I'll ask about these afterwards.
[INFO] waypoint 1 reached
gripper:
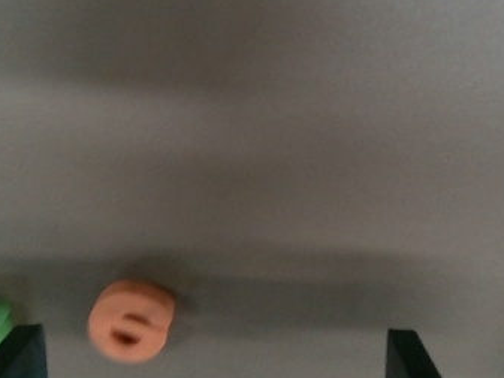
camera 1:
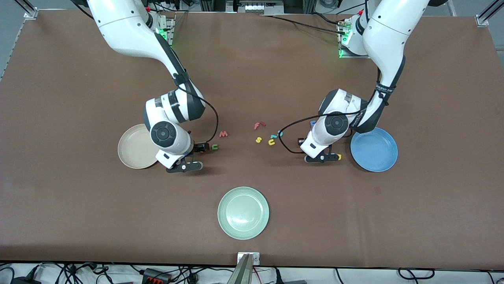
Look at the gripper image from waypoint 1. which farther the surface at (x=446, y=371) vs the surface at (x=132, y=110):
the surface at (x=446, y=371)
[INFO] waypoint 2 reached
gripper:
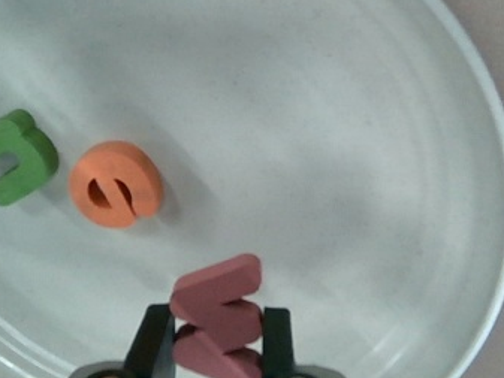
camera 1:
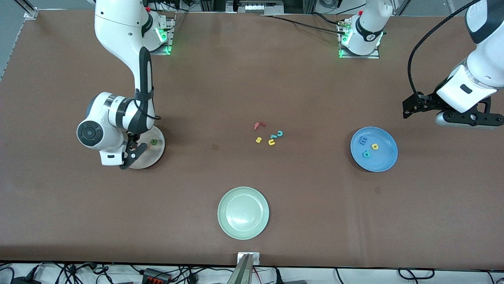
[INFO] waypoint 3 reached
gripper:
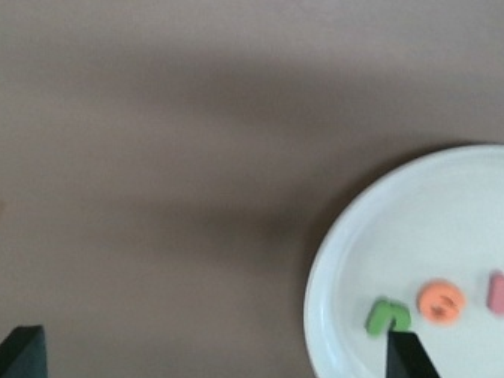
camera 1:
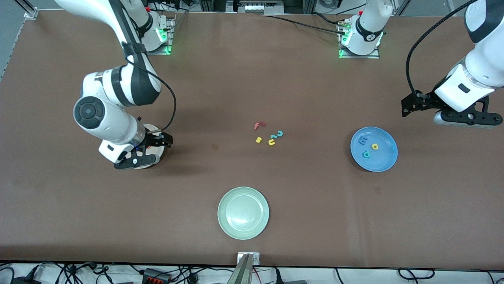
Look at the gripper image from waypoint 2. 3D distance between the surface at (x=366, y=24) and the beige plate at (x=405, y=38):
1.1 centimetres
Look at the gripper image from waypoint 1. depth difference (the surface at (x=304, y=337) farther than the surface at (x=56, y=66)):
3.3 centimetres
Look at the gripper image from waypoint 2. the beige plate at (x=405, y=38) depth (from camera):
14.5 centimetres
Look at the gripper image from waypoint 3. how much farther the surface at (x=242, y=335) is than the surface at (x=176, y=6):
5.6 centimetres
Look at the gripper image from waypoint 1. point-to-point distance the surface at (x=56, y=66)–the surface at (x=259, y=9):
6.1 centimetres
